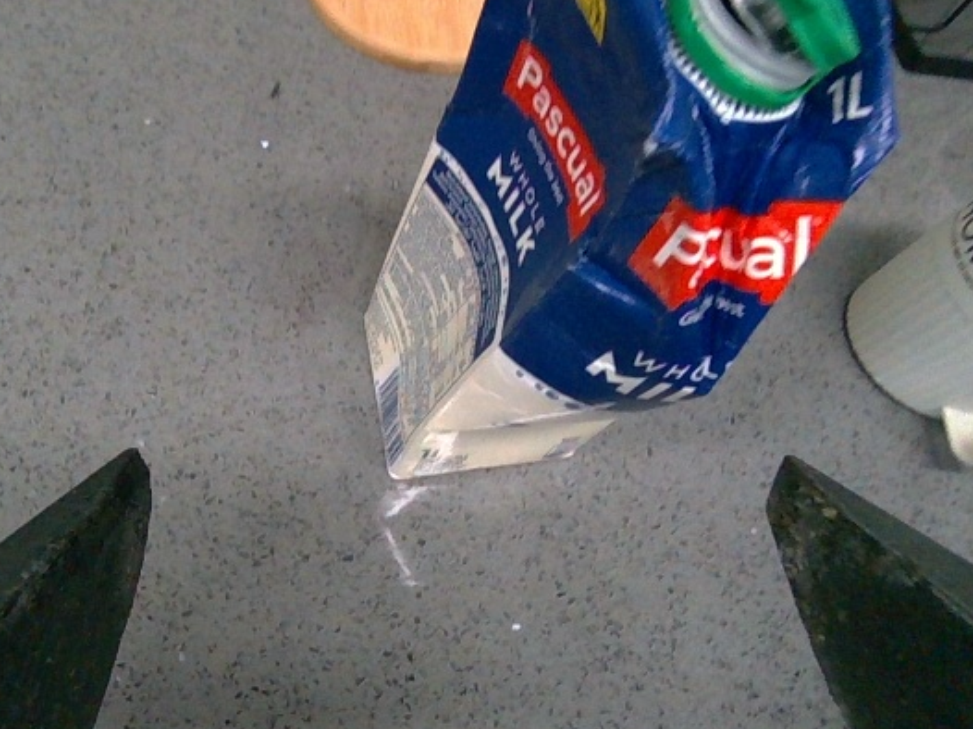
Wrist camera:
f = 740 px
How far away from the fingertips is the small white cup?
1. 29 cm
2. 14 cm
3. 20 cm
4. 9 cm
Answer: 1
